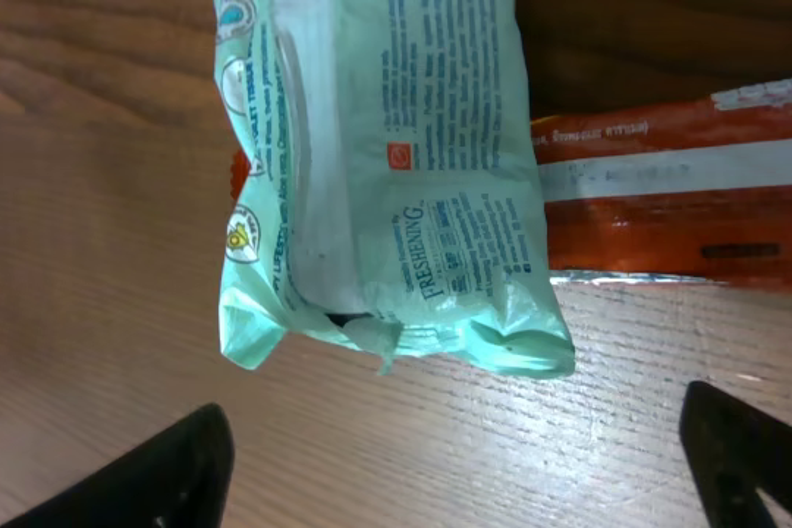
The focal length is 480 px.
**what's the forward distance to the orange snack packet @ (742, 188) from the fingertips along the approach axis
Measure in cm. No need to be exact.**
around 2 cm

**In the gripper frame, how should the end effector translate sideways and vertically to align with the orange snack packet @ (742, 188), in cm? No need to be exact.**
right 6 cm, up 4 cm

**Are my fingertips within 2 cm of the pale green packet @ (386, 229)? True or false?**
false

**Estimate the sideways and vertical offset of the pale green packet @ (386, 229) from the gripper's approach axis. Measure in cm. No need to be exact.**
left 1 cm, up 4 cm

